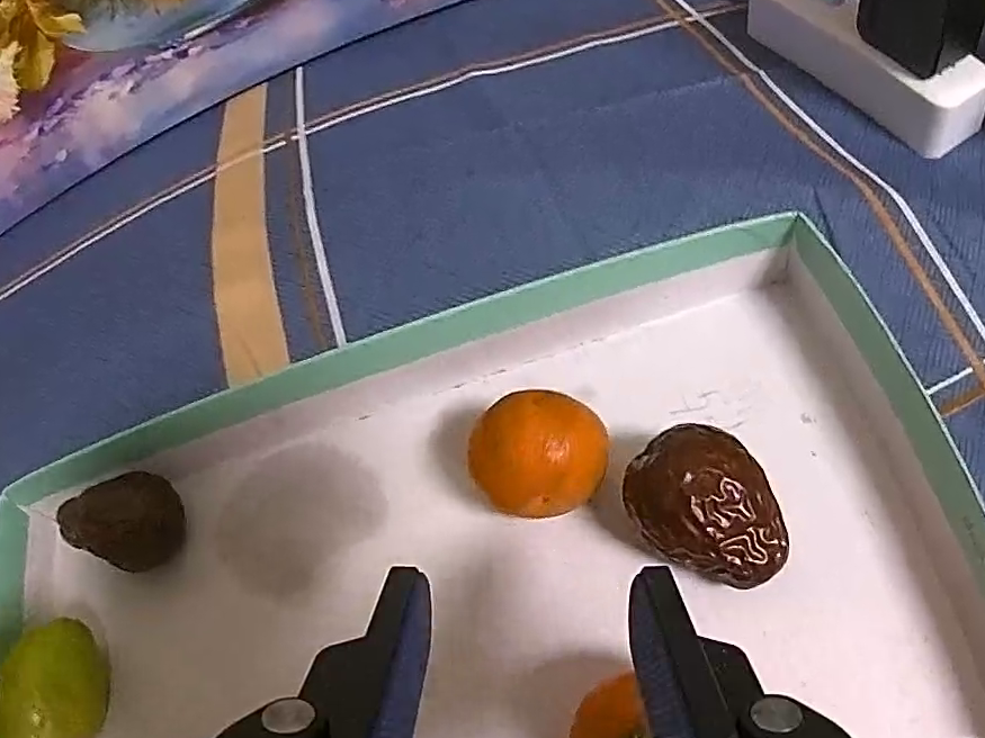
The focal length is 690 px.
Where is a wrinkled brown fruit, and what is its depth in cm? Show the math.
Location: (707, 506)
Edge pixels: (658, 553), (761, 467)
Size in pixels = √((761 − 658)² + (553 − 467)²) = 134 px
True size ≈ 3.2 cm
Depth = focal length × true size / size in pixels = 690 × 3.2 / 134 = 16.5 cm
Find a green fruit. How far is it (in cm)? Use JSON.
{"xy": [51, 690], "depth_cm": 15.9}
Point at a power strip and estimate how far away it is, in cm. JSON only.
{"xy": [870, 71], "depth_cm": 23.1}
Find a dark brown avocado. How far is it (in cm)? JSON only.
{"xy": [124, 521], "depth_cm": 18.7}
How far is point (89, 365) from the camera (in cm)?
25.2
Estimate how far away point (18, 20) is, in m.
0.26
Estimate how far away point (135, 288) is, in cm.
26.7
